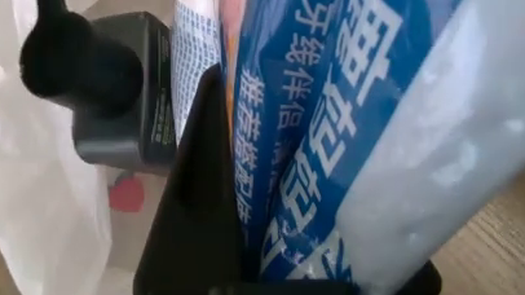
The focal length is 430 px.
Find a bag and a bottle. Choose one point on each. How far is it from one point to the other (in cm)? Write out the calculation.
Bag: pixel (27, 167), depth ≈ 20.1 cm
Bottle: pixel (93, 62), depth ≈ 14.7 cm
Offset across the image ≈ 6.5 cm
Depth offset = 20.1 − 14.7 = 5.4 cm
Straight-line distance = √(offset across the image² + depth offset²) = √(6.5² + 5.4²) = 8.5 cm
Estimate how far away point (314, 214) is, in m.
0.06
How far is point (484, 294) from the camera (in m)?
0.20
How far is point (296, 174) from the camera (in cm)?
6.5
